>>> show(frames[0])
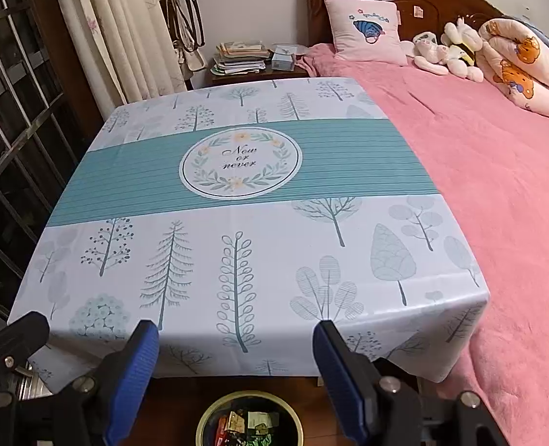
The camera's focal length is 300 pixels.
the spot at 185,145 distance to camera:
51.8 centimeters
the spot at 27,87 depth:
57.1 centimeters
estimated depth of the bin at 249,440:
58.2 centimeters
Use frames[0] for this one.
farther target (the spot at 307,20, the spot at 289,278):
The spot at 307,20
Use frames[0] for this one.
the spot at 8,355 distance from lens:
7.5 centimeters
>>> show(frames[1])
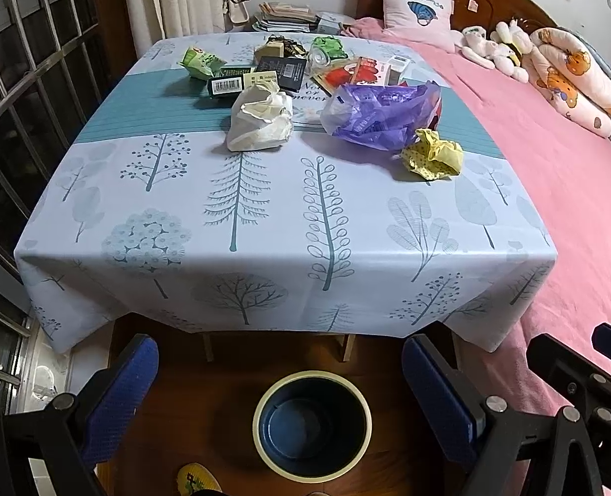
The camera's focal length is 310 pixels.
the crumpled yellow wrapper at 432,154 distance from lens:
30.8 centimeters
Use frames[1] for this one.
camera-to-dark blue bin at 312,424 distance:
72.9 centimeters
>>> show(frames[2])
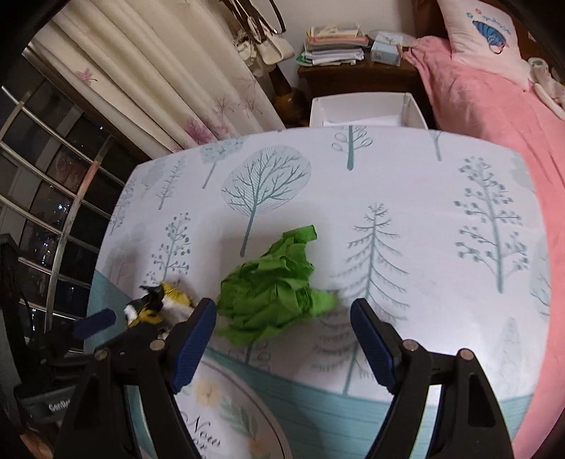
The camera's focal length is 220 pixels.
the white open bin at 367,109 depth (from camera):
56.6 centimeters
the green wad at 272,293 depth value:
12.1 centimeters
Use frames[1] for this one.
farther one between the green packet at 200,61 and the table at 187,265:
The green packet
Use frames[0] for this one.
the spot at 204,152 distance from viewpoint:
49.6 centimeters
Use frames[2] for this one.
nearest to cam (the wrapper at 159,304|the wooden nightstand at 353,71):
The wrapper
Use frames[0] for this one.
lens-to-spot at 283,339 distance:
28.9 centimeters
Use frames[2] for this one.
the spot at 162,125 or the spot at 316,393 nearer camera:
The spot at 316,393
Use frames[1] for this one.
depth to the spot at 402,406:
77.4 centimeters
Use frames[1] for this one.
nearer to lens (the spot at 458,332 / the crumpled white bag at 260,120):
The crumpled white bag at 260,120
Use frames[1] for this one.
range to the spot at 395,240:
27.5 centimeters
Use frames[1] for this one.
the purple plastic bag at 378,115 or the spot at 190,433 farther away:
The spot at 190,433
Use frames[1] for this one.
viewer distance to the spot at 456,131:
41.1 centimeters
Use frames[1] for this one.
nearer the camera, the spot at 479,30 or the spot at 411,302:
The spot at 411,302
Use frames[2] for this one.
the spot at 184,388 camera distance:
15.9 centimeters
